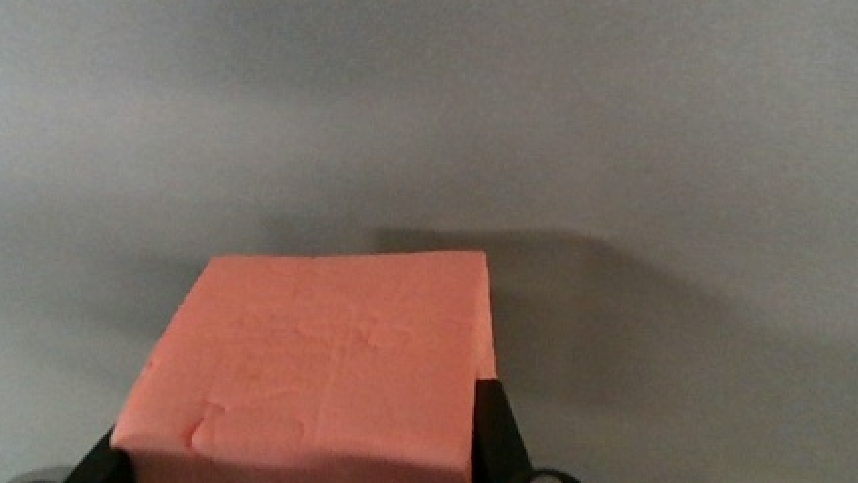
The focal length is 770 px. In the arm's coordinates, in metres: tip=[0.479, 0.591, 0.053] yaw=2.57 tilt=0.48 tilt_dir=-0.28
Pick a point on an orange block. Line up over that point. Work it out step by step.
Orange block: pixel (319, 418)
Going straight down, the gripper lands at: (322, 414)
Offset right in the picture ≈ 0.014 m
Offset up in the picture ≈ 0.019 m
Picture right, in the arm's axes = (cos(yaw), sin(yaw)) = (cos(2.57), sin(2.57)) = (-0.841, 0.541)
Picture up, in the arm's axes = (-sin(yaw), cos(yaw)) = (-0.541, -0.841)
Move = offset right × picture right + offset up × picture up = 0.014 × (-0.841, 0.541) + 0.019 × (-0.541, -0.841) = (-0.022, -0.008) m
Goal = tip + move = (0.479, 0.591) + (-0.022, -0.008) = (0.457, 0.583) m
Length of the move = √((-0.022)² + (-0.008)²) = 0.023 m
Lined up already (within 0.02 m)? 0.023 ≥ 0.02, so no
